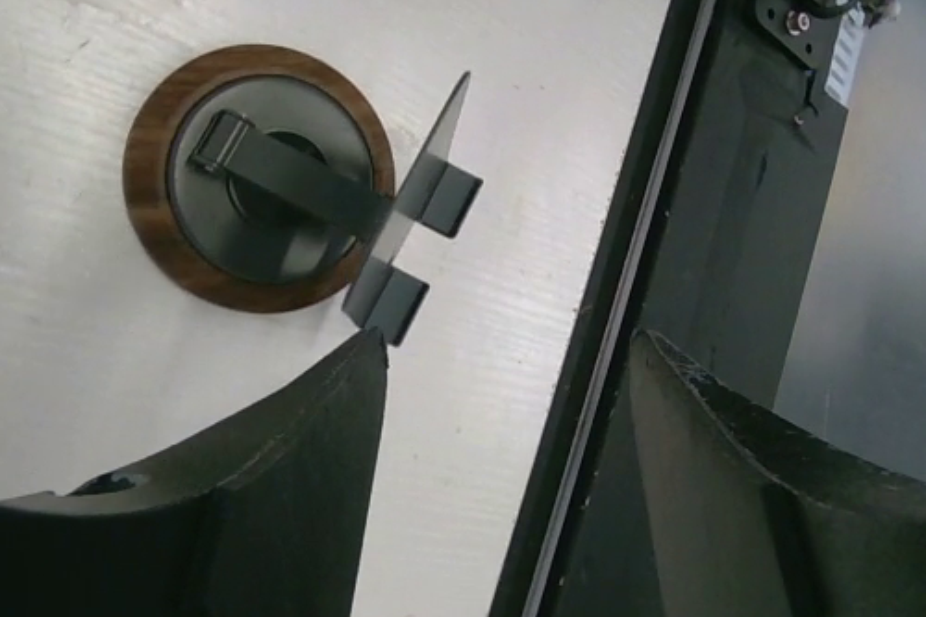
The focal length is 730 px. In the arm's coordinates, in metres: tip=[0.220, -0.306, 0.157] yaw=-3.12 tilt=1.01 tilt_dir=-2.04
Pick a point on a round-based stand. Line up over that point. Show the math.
Round-based stand: pixel (234, 243)
Where the gripper would land: (280, 298)
Error right in the image ≈ -0.017 m
Error up in the image ≈ 0.019 m
Image right, in the arm's axes = (cos(yaw), sin(yaw)) = (cos(-3.12), sin(-3.12)) = (-1.000, -0.022)
Image up, in the arm's axes = (-sin(yaw), cos(yaw)) = (0.022, -1.000)
Move = error right × image right + error up × image up = -0.017 × (-1.000, -0.022) + 0.019 × (0.022, -1.000) = (0.017, -0.019) m
New position = tip + move = (0.220, -0.306) + (0.017, -0.019) = (0.237, -0.325) m
Distance to move = √(0.017² + (-0.019)²) = 0.025 m
Lined up before moving (within 0.02 m)? 0.025 ≥ 0.02, so no
